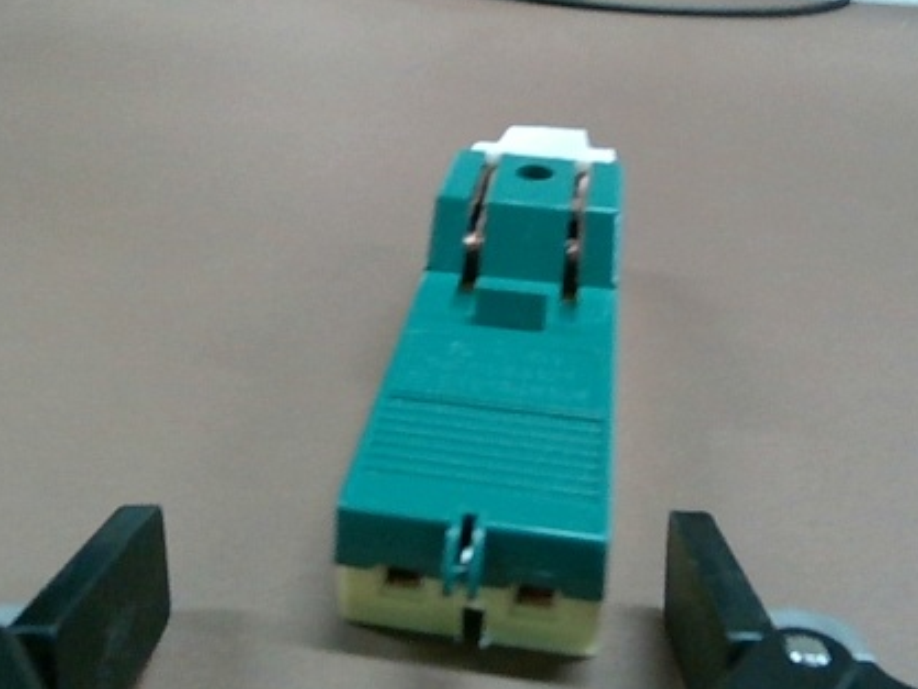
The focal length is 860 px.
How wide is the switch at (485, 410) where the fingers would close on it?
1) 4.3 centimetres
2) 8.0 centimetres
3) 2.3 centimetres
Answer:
1
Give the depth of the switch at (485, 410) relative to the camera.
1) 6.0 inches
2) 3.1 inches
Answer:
1
